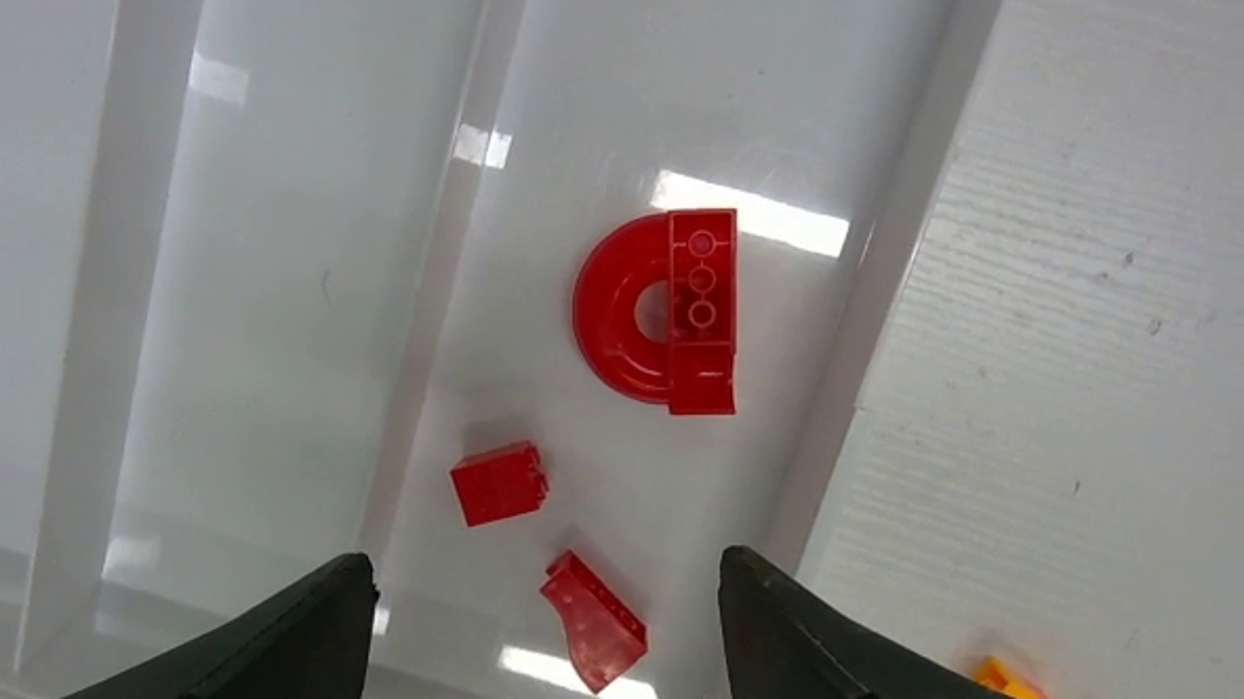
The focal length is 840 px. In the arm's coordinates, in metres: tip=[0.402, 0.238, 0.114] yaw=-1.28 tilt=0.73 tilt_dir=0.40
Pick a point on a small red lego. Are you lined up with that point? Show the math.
Small red lego: at (502, 485)
Going straight down, the gripper lands at: (583, 487)
Error right in the picture ≈ -0.020 m
Error up in the picture ≈ 0.003 m
Picture right, in the arm's axes = (cos(yaw), sin(yaw)) = (cos(-1.28), sin(-1.28)) = (0.287, -0.958)
Picture up, in the arm's axes = (-sin(yaw), cos(yaw)) = (0.958, 0.287)
Move = error right · picture right + error up · picture up = -0.020 · (0.287, -0.958) + 0.003 · (0.958, 0.287) = (-0.003, 0.020) m
Goal = tip + move = (0.402, 0.238) + (-0.003, 0.020) = (0.399, 0.258) m
Length of the move = √((-0.003)² + 0.020²) = 0.02022 m
Lined up (within 0.02 m)? 0.02022 ≥ 0.02, so no
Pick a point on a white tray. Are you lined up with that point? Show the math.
White tray: at (363, 224)
Going straight down, the gripper lands at: (583, 487)
Error right in the picture ≈ -0.056 m
Error up in the picture ≈ 0.070 m
Picture right, in the arm's axes = (cos(yaw), sin(yaw)) = (cos(-1.28), sin(-1.28)) = (0.287, -0.958)
Picture up, in the arm's axes = (-sin(yaw), cos(yaw)) = (0.958, 0.287)
Move = error right · picture right + error up · picture up = -0.056 · (0.287, -0.958) + 0.070 · (0.958, 0.287) = (0.051, 0.074) m
Goal = tip + move = (0.402, 0.238) + (0.051, 0.074) = (0.453, 0.312) m
Length of the move = √(0.051² + 0.074²) = 0.090 m
Lined up (within 0.02 m)? 0.090 ≥ 0.02, so no
